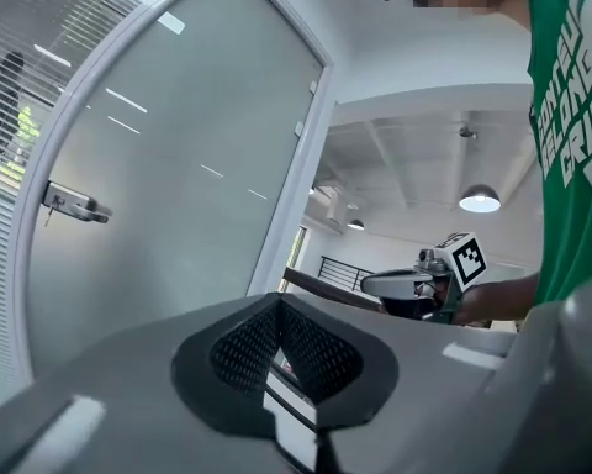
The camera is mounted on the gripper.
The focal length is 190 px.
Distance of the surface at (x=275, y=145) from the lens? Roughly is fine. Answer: About 31 inches
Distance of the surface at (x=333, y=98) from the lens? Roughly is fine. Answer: About 37 inches
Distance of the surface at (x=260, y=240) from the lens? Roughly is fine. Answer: About 33 inches
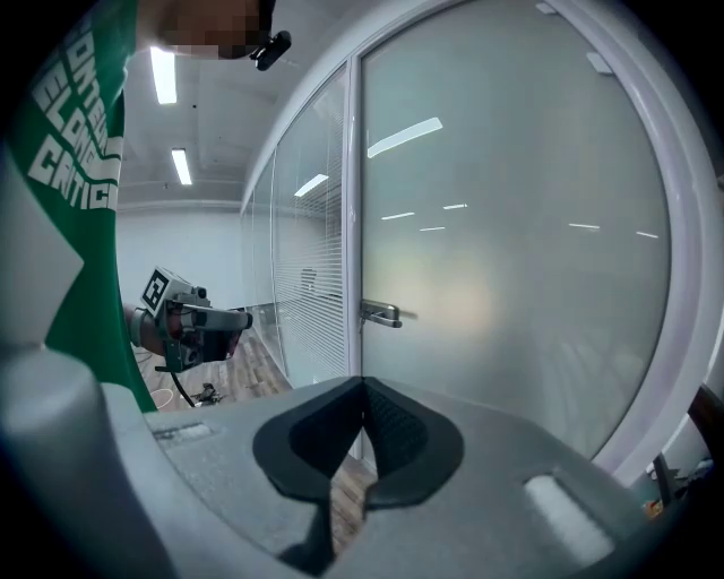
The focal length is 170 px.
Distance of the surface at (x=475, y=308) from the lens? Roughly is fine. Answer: About 15 inches
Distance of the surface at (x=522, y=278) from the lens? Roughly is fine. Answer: About 11 inches
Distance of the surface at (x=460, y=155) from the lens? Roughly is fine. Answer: About 13 inches
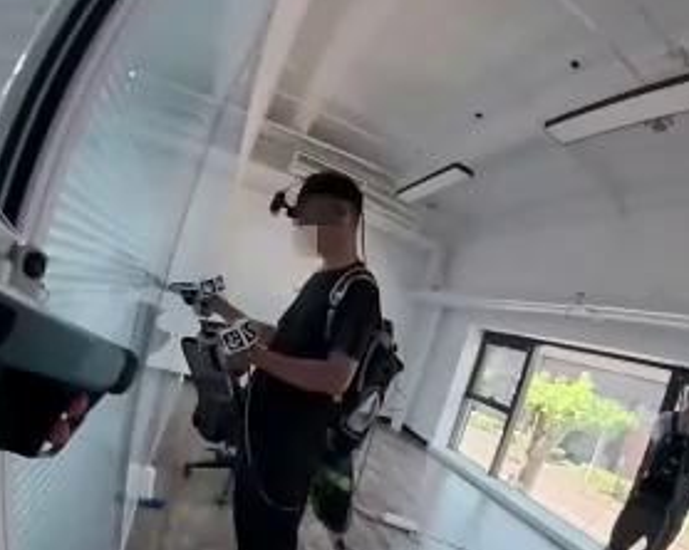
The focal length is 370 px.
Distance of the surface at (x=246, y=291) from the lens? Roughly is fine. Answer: About 169 inches
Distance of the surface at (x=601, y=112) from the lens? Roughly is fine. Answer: About 73 inches
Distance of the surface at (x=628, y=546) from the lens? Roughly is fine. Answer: About 57 inches
